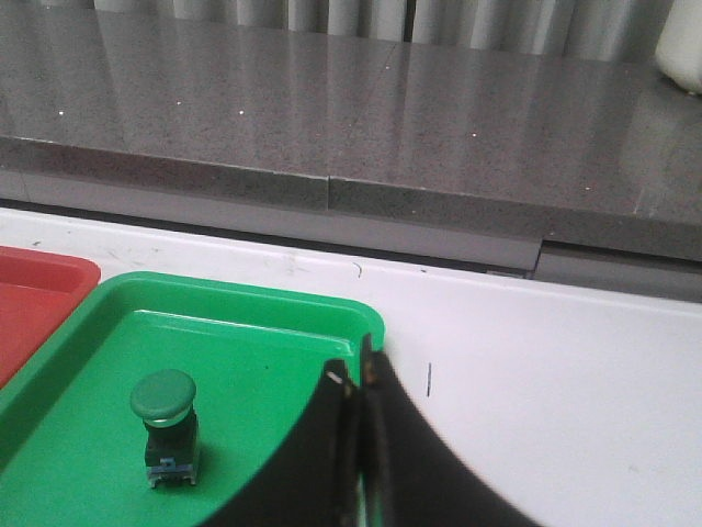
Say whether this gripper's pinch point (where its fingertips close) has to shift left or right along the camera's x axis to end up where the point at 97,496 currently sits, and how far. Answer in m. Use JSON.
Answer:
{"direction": "left", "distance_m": 0.161}

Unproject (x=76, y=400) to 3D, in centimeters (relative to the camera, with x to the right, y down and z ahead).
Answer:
(-20.3, 11.1, 40.7)

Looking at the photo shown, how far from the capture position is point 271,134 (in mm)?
637

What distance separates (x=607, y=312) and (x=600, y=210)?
10.4 cm

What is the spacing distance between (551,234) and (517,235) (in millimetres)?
32

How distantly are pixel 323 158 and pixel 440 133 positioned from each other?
0.563 ft

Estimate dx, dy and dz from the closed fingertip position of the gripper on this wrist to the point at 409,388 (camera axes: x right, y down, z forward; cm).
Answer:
(4.8, 8.1, 32.9)

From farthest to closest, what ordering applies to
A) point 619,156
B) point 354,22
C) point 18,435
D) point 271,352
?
point 354,22, point 619,156, point 271,352, point 18,435

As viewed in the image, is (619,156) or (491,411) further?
(619,156)

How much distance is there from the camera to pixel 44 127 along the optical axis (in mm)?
619

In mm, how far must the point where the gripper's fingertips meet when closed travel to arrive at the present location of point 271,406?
320

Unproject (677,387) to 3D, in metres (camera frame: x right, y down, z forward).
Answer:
(0.281, 0.116, 0.464)

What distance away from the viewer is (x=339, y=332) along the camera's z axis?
0.484 meters

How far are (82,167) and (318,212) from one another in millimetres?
261

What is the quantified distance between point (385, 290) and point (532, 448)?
20.9 cm

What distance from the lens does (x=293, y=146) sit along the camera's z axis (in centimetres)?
61.2

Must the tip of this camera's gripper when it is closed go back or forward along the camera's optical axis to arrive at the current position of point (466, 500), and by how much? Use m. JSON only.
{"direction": "back", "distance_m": 0.051}

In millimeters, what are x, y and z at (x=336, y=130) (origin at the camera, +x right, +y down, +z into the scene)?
(-14, -148, 662)

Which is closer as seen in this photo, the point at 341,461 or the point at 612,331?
the point at 341,461

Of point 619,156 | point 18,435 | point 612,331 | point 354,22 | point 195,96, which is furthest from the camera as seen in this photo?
point 354,22

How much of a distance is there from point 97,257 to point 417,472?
1.875 ft

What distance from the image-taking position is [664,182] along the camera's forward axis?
0.584 metres

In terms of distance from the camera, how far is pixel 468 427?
0.415 metres

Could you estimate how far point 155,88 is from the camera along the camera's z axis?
2.468 ft

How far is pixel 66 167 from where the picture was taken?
593 millimetres

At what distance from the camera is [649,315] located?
54.4 cm

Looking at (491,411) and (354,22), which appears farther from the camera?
(354,22)
